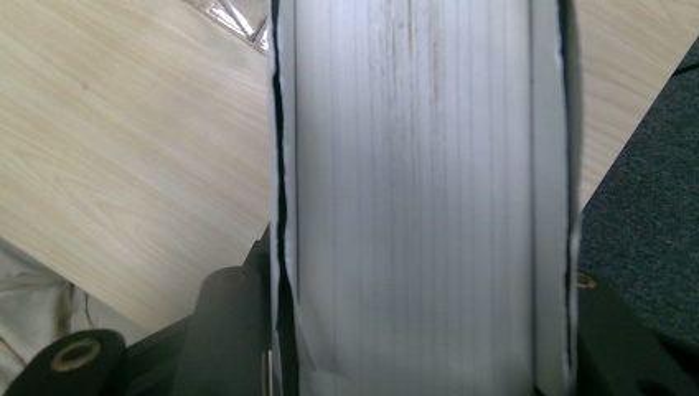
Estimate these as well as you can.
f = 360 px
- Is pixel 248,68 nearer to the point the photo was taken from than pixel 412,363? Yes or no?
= No
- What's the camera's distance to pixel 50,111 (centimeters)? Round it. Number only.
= 30
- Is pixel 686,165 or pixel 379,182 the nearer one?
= pixel 379,182
